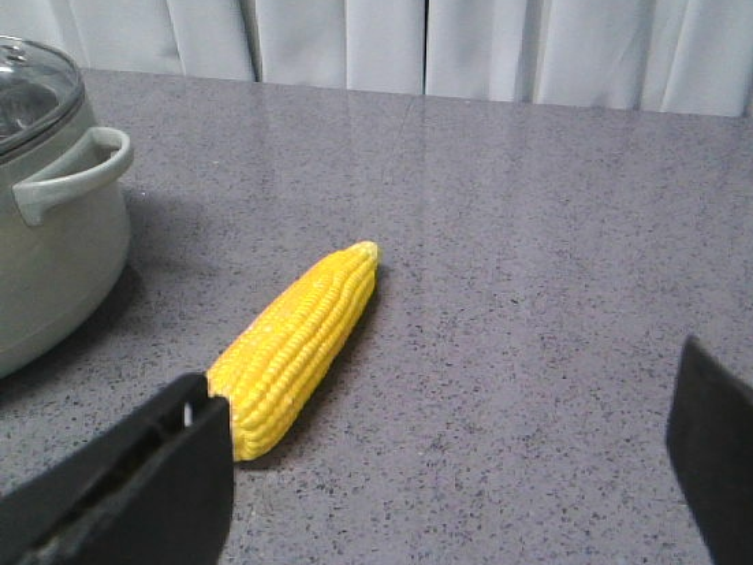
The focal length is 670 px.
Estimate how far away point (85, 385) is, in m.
0.392
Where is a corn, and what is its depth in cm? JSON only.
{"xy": [295, 342], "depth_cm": 36.5}
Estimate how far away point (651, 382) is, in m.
0.409
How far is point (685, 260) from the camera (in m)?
0.516
